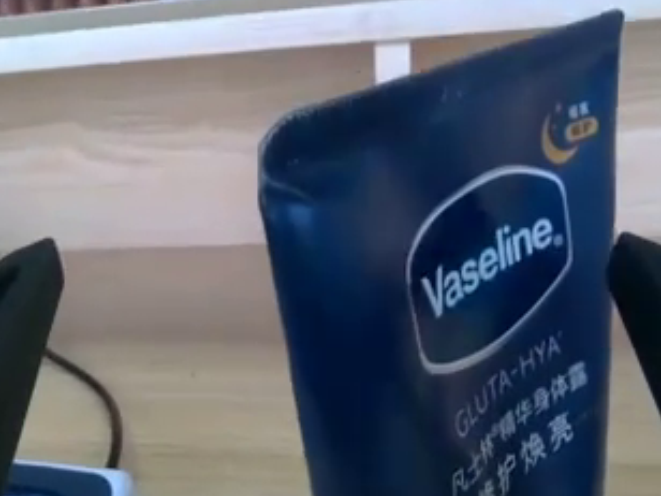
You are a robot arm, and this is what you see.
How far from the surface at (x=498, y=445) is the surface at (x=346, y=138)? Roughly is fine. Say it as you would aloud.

six centimetres

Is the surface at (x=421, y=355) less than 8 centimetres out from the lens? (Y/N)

N

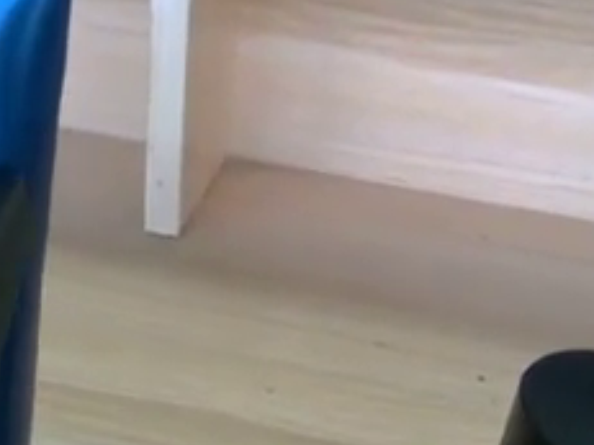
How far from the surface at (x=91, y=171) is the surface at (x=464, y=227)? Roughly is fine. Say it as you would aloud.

twenty-one centimetres

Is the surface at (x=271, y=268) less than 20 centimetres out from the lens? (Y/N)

N

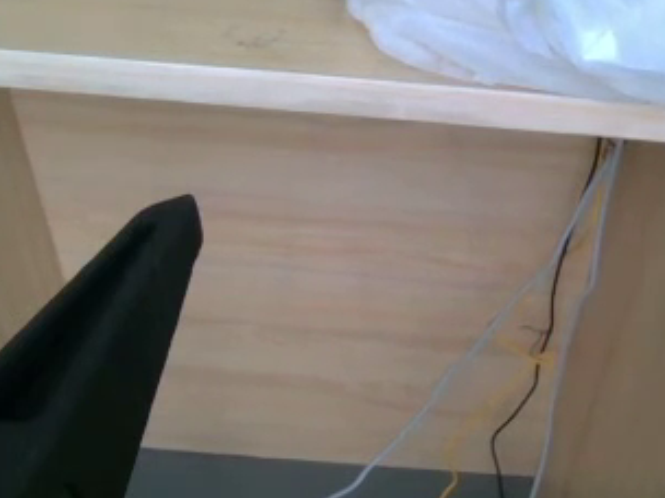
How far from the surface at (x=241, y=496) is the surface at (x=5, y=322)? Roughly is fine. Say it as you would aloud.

fifty-one centimetres

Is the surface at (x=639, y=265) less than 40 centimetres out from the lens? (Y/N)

N

